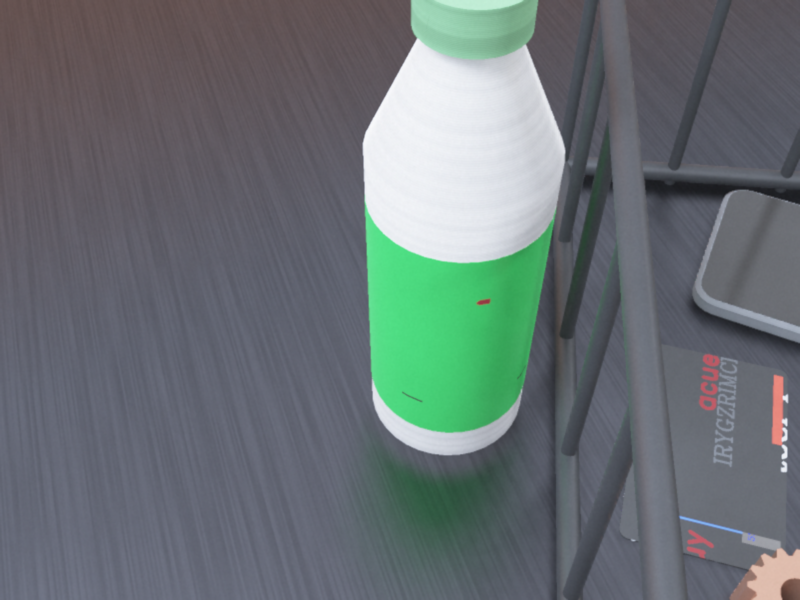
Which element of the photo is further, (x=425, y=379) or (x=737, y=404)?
(x=737, y=404)

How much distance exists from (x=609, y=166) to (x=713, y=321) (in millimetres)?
116

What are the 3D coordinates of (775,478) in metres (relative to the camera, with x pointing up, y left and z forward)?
(-0.063, -0.132, 0.316)

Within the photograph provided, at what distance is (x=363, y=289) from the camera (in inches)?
14.69

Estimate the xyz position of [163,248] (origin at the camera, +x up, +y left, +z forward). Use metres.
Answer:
(0.022, 0.102, 0.388)

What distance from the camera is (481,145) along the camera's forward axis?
0.223m

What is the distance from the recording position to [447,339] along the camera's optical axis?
27.1 centimetres

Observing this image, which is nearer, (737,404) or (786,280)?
(737,404)

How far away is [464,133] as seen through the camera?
0.728ft

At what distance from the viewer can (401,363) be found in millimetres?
290

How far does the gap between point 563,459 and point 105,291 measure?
0.197 meters

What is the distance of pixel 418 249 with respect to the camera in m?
0.245

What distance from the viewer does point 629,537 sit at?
0.989 ft

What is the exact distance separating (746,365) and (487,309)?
0.140m

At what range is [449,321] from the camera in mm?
264

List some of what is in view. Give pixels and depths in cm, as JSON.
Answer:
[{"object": "bottle", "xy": [459, 224], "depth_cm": 23.4}]

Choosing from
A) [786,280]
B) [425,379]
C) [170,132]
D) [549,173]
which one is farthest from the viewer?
[170,132]

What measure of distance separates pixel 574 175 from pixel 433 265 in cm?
12.4
